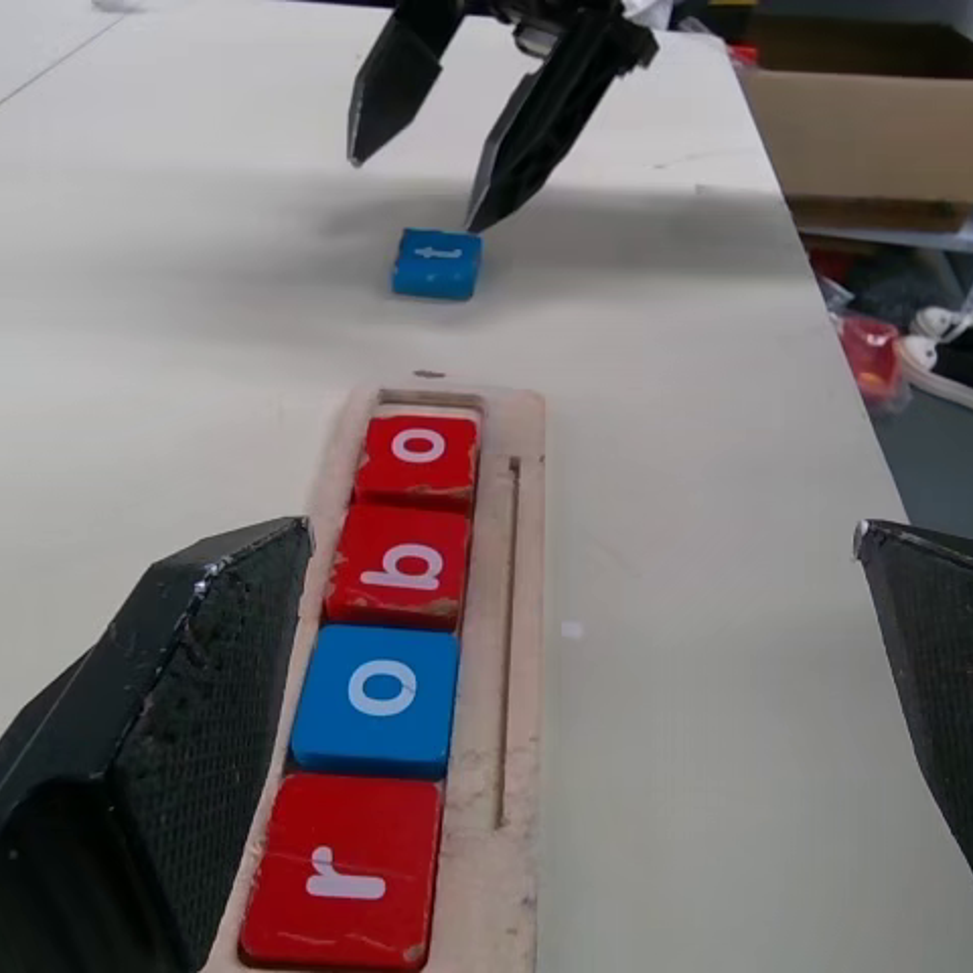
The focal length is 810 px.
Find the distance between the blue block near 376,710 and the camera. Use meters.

0.164 m.

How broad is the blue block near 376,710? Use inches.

1.2 in.

